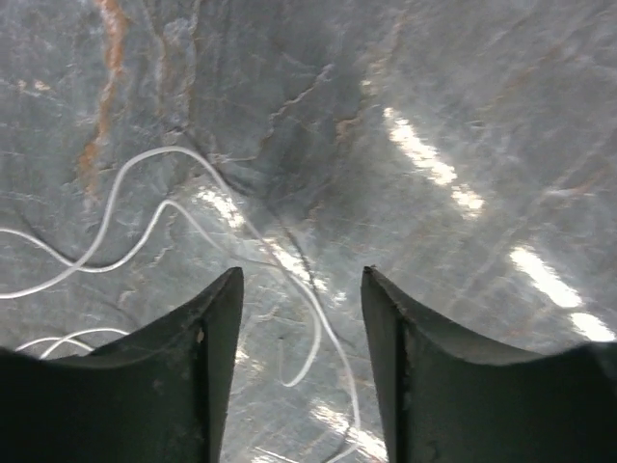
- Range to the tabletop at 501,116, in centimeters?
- 14.4 centimeters
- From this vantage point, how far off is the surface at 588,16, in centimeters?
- 13.0 centimeters
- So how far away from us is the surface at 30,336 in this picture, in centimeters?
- 19.7 centimeters
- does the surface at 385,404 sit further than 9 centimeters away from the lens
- Yes
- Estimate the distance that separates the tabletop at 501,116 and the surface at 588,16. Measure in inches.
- 1.6 inches
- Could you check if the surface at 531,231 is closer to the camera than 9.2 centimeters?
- No
